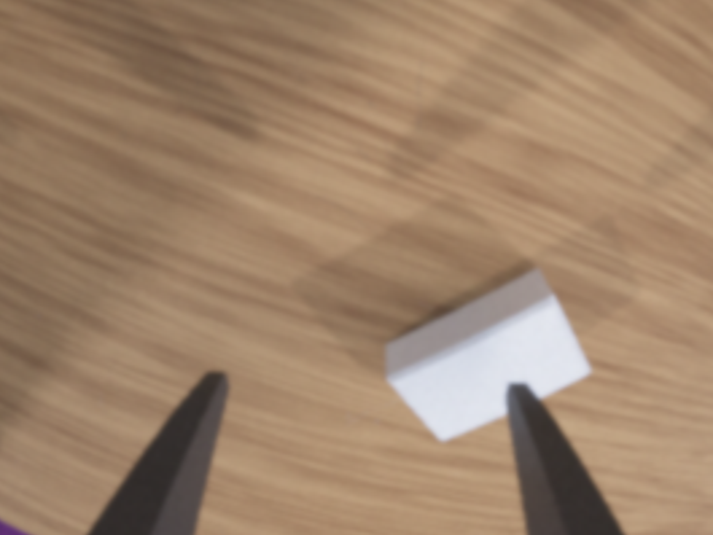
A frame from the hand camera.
Prompt: checking depth order, point (267, 463) or point (205, 181) nearer the camera? Format: JSON
Response: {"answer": "point (205, 181)"}

Prompt: Using depth, how far is the block at (485, 356) from point (267, 463) in cm? Format: JSON
Response: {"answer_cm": 10.3}

Prompt: How far away does the block at (485, 356) sit from the point where this was shot in cm? Format: JSON
Response: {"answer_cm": 13.6}

